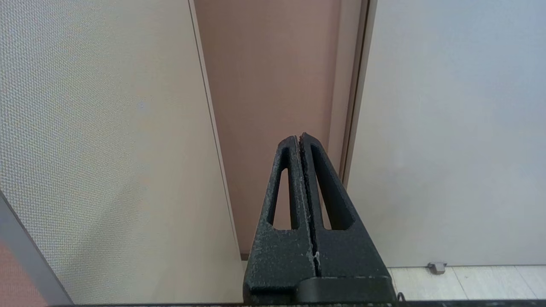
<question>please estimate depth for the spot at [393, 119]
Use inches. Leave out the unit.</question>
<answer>21.9</answer>
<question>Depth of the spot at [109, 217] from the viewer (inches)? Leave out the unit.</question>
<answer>9.0</answer>
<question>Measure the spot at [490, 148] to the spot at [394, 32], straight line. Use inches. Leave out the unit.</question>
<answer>13.4</answer>
